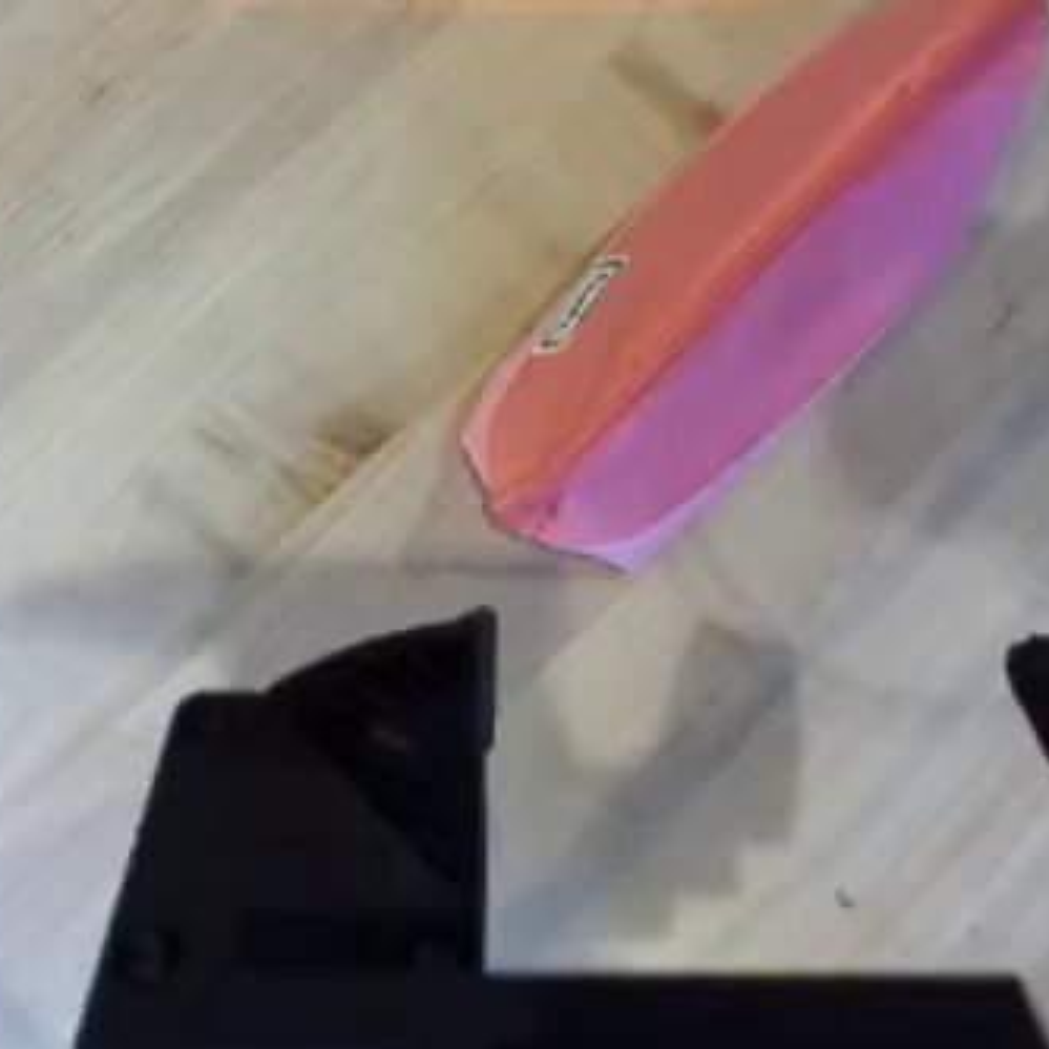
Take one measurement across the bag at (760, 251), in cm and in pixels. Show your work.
Actual span ≈ 8.2 cm
Opposite edges: (681, 173), (862, 353)
Apparent span = √((862 - 681)² + (353 - 173)²) = 255 px
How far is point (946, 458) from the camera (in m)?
0.413
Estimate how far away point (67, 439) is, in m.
0.361
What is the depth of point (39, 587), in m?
0.357
